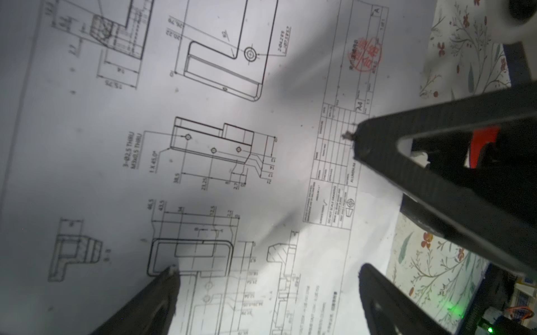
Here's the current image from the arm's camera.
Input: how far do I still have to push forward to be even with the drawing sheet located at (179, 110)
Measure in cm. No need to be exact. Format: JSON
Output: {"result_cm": 3}
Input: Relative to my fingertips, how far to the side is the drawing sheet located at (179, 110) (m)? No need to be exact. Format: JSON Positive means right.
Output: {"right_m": -0.04}
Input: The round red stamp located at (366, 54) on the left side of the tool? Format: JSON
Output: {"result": false}
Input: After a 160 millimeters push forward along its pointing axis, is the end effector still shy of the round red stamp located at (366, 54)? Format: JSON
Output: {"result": false}
